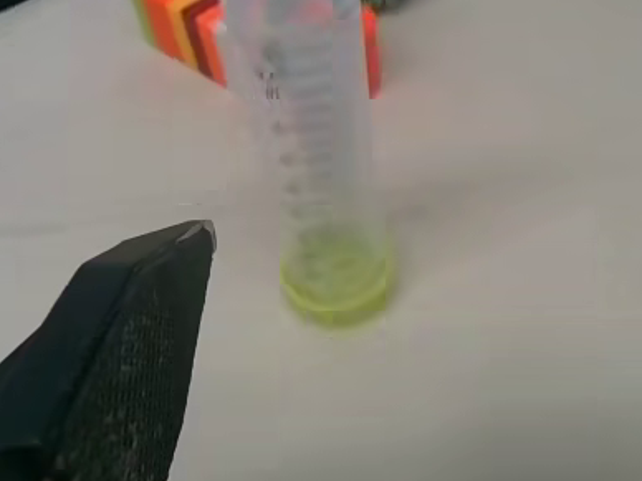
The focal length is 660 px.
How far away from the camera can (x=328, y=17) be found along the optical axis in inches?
5.49

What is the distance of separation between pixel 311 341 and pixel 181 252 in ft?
0.375

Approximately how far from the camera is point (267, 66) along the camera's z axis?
14.7cm

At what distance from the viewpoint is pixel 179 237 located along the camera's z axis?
9.0 centimetres

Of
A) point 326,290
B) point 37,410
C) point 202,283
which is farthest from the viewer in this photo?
point 326,290

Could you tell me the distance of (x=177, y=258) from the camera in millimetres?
88

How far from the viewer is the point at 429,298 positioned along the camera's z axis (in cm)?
20.2

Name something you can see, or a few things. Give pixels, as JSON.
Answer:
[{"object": "clear plastic tube", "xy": [306, 109]}]

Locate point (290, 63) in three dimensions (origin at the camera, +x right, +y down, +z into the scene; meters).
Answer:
(-0.007, -0.040, 0.146)

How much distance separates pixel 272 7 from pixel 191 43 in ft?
0.538

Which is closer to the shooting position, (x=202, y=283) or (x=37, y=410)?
(x=37, y=410)

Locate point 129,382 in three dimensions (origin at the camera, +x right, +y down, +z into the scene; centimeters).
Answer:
(-2.0, 1.5, 7.4)

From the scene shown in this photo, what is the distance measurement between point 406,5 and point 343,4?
0.180m

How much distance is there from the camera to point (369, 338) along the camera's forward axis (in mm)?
197

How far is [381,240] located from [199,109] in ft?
0.382

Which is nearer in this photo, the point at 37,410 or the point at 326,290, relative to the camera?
the point at 37,410

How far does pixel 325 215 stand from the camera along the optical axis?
18.4 centimetres

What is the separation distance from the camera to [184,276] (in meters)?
0.091
